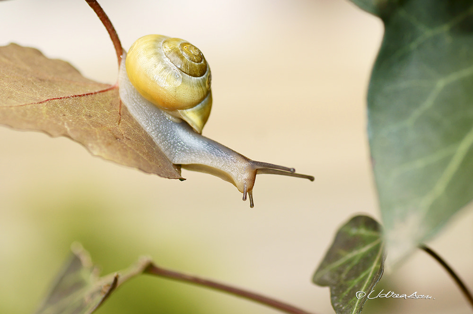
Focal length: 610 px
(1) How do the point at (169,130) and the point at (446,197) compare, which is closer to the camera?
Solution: the point at (446,197)
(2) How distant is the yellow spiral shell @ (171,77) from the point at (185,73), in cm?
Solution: 0.3 cm
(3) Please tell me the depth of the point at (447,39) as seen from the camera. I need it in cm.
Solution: 8.4 cm
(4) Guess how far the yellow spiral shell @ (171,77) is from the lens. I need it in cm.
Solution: 11.7 cm
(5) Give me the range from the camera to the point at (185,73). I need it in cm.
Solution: 11.6 cm
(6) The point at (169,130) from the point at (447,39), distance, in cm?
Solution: 6.1 cm
